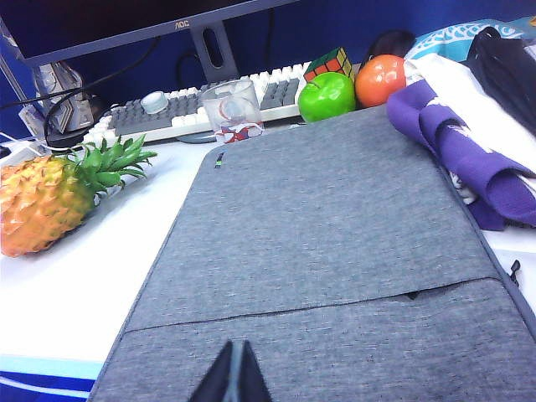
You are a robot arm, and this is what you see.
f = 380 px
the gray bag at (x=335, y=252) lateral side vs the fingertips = right
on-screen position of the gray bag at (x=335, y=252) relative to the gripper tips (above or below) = above
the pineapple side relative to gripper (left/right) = left
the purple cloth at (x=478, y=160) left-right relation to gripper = right
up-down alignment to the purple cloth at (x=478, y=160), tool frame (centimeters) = down: 4.8
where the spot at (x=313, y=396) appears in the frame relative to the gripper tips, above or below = below
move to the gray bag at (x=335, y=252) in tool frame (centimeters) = right: 5.6, down: 11.6, forward: 18.0
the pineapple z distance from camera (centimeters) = 43.1
